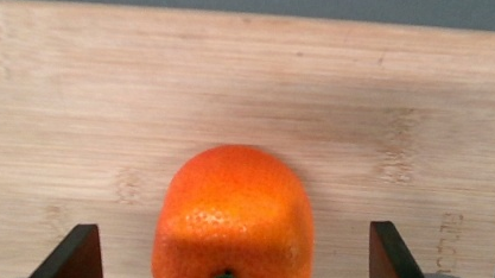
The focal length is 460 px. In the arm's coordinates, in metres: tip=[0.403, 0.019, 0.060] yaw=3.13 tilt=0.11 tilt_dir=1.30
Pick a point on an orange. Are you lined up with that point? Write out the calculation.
Orange: pixel (234, 254)
Where the gripper would land: (237, 252)
Gap right in the image ≈ -0.001 m
Gap up in the image ≈ 0.000 m
Image right, in the arm's axes = (cos(yaw), sin(yaw)) = (cos(3.13), sin(3.13)) = (-1.000, 0.012)
Image up, in the arm's axes = (-sin(yaw), cos(yaw)) = (-0.012, -1.000)
Move = gap right × image right + gap up × image up = -0.001 × (-1.000, 0.012) + 0.000 × (-0.012, -1.000) = (0.001, 0.000) m
New position = tip + move = (0.403, 0.019) + (0.001, 0.000) = (0.404, 0.019) m
Length of the move = √(0.001² + 0.000²) = 0.001 m
Lined up (within 0.02 m)? 0.001 < 0.02, so yes
